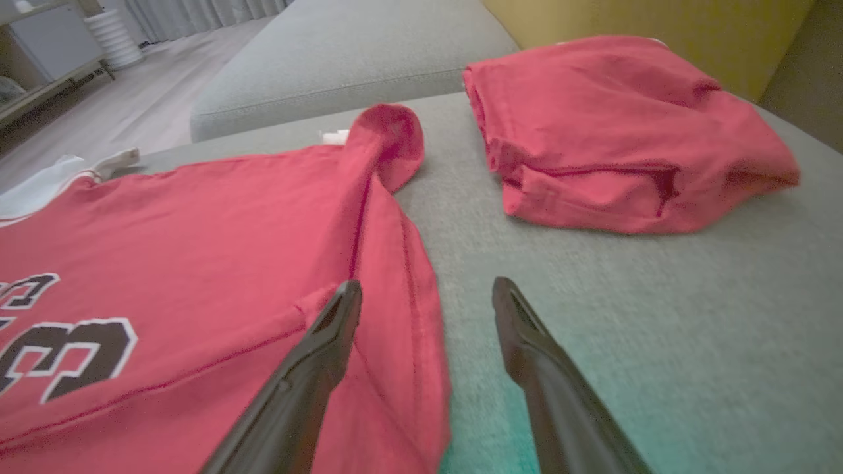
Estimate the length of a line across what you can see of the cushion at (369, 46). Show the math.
Actual span ≈ 48.8 cm
Edge pixels: (216, 76), (497, 23)
Span in the image = √((497 - 216)² + (76 - 23)²) = 286 px
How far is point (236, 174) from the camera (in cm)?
22.0
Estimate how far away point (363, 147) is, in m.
0.18
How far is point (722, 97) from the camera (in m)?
0.19
